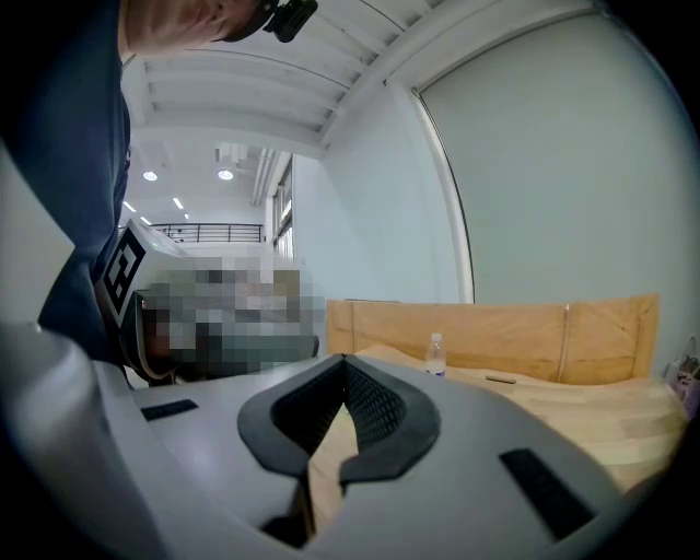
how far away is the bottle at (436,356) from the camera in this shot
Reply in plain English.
In camera coordinates, the bottle at (436,356) has a depth of 45.2 cm.

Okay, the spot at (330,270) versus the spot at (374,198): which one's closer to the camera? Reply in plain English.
Between the spot at (330,270) and the spot at (374,198), the one that comes first in depth is the spot at (374,198).

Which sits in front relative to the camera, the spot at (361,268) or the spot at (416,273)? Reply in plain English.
Looking at the spot at (361,268) and the spot at (416,273), the camera sits closer to the spot at (416,273).

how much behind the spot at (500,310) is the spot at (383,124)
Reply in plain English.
How much farther the spot at (383,124) is than the spot at (500,310) from the camera: 49.2 cm.

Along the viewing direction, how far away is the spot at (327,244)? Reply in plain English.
The estimated depth of the spot at (327,244) from the camera is 179.9 cm.

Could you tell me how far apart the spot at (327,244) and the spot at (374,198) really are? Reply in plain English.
The spot at (374,198) lies at a distance from the spot at (327,244) of about 80.3 cm.

